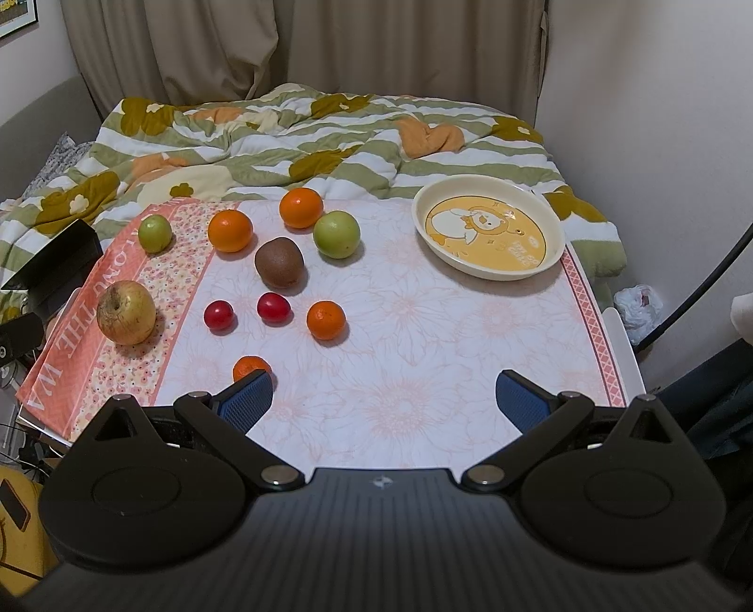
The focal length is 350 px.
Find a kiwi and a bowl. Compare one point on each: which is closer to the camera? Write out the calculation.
Kiwi: at (278, 260), depth ≈ 36.3 cm
Bowl: at (490, 228), depth ≈ 44.7 cm
Depths: 36.3 < 44.7
Answer: kiwi
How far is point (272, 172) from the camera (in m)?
0.852
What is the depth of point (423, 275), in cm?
39.7
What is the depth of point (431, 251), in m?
0.423
